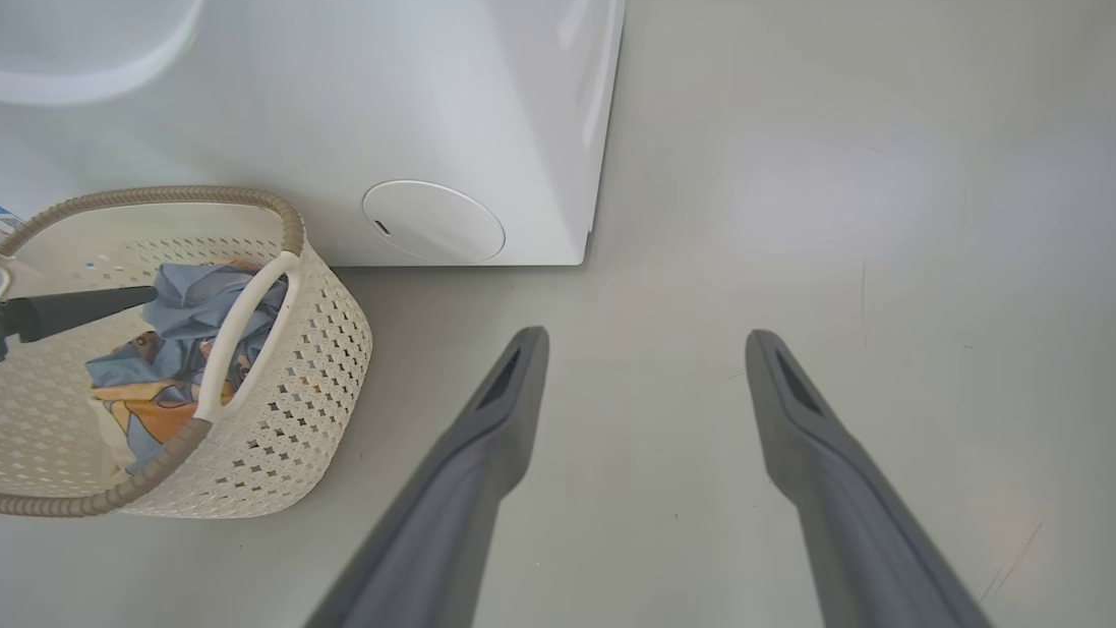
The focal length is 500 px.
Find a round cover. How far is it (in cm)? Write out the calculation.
Location: (432, 221)
Endpoints: (363, 198), (500, 250)
Apparent size = sqrt((500 - 363)^2 + (250 - 198)^2) = 147 px
True size: about 10.2 cm
Distance from the camera = focal length * true size / apparent size = 500 * 10.2 / 147 = 34.7 cm
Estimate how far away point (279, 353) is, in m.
0.297
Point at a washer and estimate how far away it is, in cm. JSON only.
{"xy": [437, 48], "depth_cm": 24.3}
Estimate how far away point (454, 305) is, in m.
0.429
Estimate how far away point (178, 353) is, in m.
0.345
